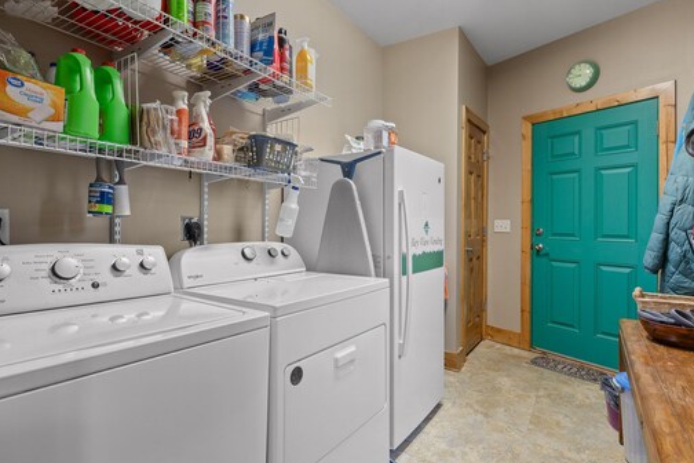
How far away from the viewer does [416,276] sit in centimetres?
211

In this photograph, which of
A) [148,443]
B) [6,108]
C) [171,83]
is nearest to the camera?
[148,443]

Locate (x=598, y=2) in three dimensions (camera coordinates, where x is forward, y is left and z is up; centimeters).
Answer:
(270, -181, 165)

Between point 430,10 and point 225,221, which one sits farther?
point 430,10

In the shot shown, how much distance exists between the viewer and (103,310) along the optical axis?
1.09 metres

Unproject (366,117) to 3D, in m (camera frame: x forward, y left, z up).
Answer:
(3.16, -0.17, 0.95)

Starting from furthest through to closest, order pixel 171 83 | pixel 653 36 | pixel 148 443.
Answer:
pixel 653 36
pixel 171 83
pixel 148 443

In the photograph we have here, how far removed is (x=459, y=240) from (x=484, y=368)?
104 cm

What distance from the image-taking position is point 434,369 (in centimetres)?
232

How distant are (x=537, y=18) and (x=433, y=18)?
0.81m

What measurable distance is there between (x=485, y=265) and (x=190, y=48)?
126 inches

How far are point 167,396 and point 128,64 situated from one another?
129cm

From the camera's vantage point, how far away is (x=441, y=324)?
7.98 feet

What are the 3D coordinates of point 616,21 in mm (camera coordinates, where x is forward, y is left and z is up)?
(2924, -2102, 1641)

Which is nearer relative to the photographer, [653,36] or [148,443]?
[148,443]

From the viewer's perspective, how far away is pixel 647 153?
2.75 meters

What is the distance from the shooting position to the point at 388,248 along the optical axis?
6.30ft

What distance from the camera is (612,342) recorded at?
9.71ft

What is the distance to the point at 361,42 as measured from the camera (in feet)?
10.0

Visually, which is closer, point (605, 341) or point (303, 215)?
point (303, 215)

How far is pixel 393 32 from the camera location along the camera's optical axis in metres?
3.11

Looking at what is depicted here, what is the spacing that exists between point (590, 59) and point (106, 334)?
12.2 feet

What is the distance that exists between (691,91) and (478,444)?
2.74 meters
